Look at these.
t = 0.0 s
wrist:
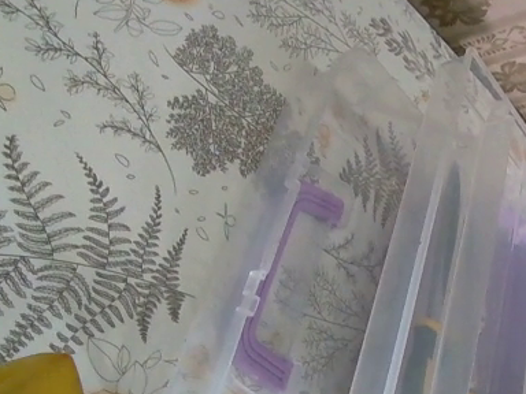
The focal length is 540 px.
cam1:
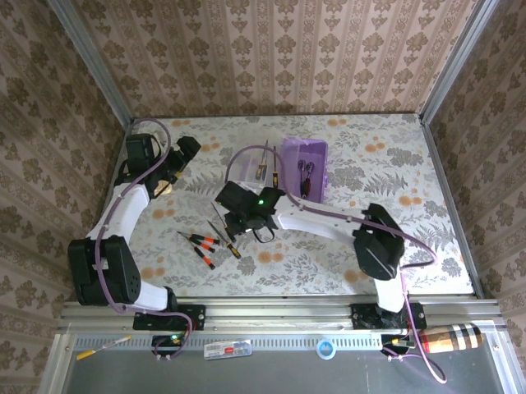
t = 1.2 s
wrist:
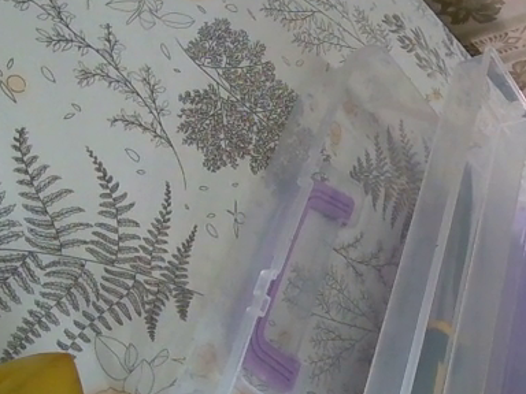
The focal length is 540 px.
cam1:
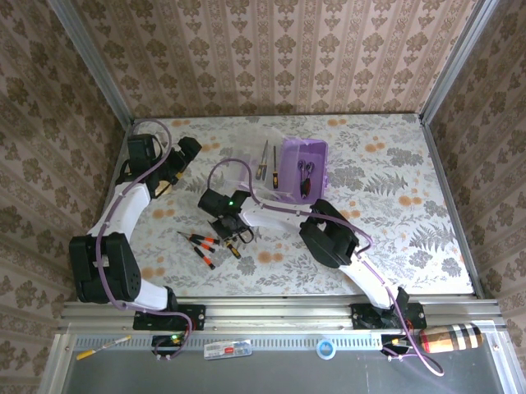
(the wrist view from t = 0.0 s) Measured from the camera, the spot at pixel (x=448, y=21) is fifty-two centimetres away.
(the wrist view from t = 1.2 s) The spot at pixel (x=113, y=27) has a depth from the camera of twenty-seven centimetres.
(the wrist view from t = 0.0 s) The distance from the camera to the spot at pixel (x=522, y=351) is thirty-two centimetres.
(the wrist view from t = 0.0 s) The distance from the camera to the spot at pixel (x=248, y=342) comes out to thirty-two centimetres.
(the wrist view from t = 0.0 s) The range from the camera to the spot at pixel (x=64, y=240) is twenty-six centimetres.
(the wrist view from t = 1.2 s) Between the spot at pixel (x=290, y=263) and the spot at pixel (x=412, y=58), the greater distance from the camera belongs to the spot at pixel (x=412, y=58).
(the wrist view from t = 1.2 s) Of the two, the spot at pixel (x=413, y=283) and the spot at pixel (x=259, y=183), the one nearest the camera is the spot at pixel (x=413, y=283).
